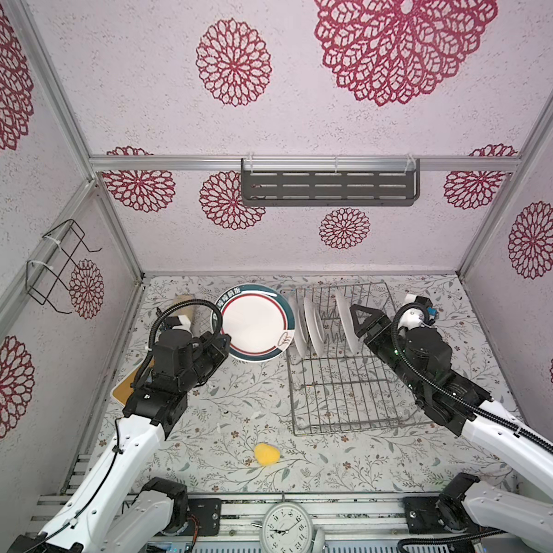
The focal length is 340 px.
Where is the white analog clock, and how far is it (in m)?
(286, 527), 0.709 m
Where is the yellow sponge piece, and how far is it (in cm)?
(267, 455), 82.8 cm
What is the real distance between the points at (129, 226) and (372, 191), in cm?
76.7
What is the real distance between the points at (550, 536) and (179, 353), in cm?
62.0
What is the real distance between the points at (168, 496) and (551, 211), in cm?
110.4
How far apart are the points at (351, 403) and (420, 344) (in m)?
0.43
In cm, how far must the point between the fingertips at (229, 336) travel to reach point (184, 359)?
20.4
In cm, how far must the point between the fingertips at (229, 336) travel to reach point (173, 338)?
20.5
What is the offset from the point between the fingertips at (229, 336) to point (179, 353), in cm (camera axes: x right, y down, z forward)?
-5.1, 1.2, -20.7
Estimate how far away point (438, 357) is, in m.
0.52
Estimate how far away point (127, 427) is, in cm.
51.7
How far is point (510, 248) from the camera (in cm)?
103.7
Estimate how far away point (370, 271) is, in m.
1.27
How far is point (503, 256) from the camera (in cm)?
107.2
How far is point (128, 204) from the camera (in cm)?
105.6
